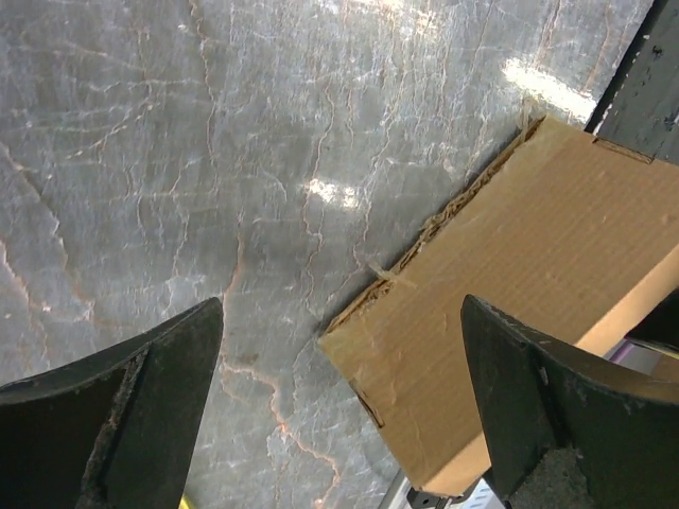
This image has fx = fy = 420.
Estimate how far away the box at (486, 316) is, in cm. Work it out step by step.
Real span ~ 17.7 cm
Endpoints: (375, 423), (650, 159)
Span in the image = sqrt((650 - 375)**2 + (423 - 159)**2) = 381 px
Distance = focal length * real span / span in the image = 420 * 17.7 / 381 = 19.5 cm
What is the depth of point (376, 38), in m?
0.185
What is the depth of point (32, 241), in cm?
16.9
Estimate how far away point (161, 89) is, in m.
0.164
